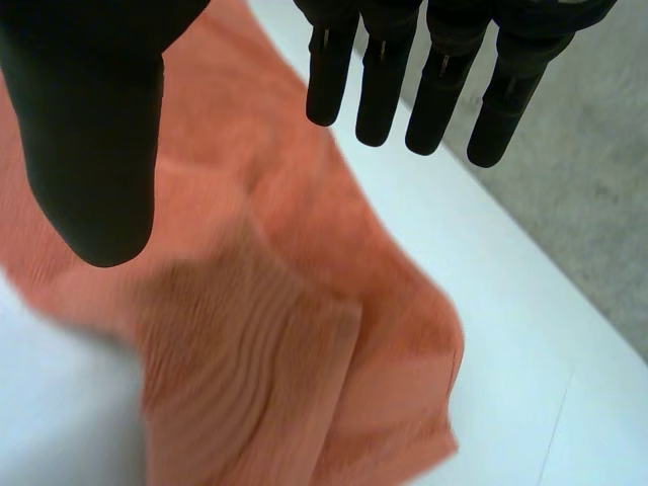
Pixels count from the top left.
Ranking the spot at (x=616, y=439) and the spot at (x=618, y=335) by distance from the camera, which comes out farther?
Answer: the spot at (x=618, y=335)
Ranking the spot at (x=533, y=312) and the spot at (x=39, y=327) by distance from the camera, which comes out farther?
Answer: the spot at (x=533, y=312)
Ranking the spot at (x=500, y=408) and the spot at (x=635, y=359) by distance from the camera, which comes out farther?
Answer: the spot at (x=635, y=359)
